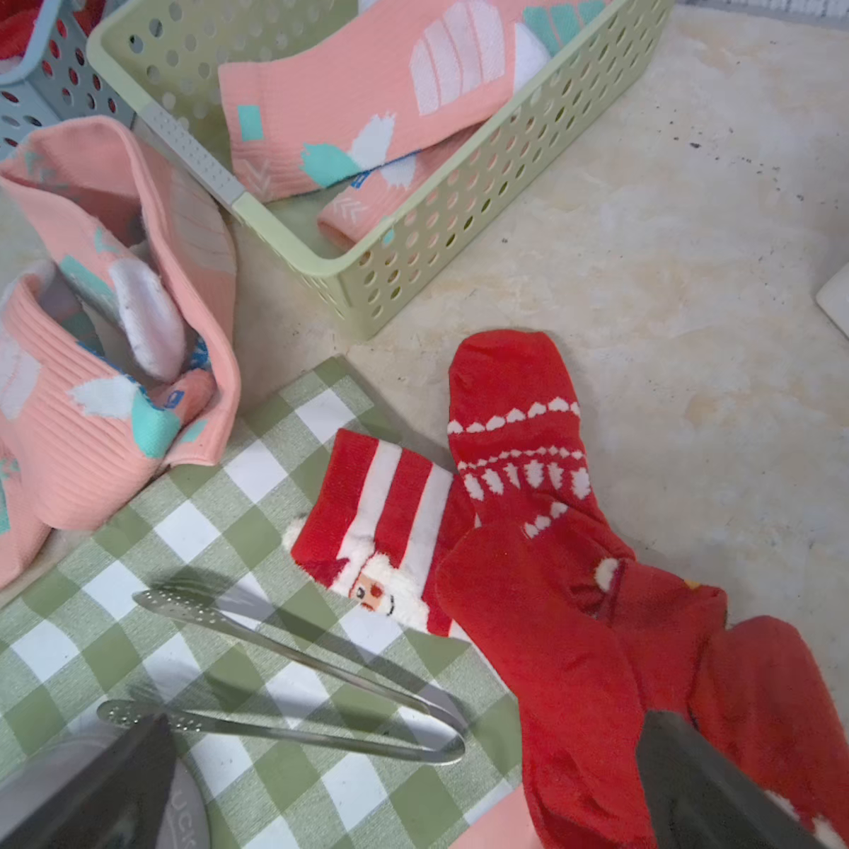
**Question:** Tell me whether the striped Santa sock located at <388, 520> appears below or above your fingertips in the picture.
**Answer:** The striped Santa sock located at <388, 520> appears above the fingertips in the picture.

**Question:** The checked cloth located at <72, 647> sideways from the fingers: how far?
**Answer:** Just about 7.2 in left.

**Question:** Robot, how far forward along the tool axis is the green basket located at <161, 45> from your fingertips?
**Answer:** Looks like 11.2 in.

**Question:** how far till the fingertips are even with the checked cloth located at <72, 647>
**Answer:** That'd be 4.7 in.

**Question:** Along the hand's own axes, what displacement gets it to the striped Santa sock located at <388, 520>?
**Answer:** It's 0.5 in left, 1.9 in down and 5.4 in forward.

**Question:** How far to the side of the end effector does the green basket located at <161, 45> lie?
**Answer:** It comes to 5.8 in left.

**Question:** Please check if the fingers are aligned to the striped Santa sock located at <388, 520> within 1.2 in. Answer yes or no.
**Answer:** no

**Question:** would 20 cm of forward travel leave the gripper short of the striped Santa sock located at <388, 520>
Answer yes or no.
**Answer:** no

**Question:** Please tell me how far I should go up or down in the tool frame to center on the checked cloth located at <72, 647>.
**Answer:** For the arm to point straight at the checked cloth located at <72, 647>, its up/down shift in the gripper frame is 4.4 in down.

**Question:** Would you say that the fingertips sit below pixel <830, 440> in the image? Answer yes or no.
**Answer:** Yes.

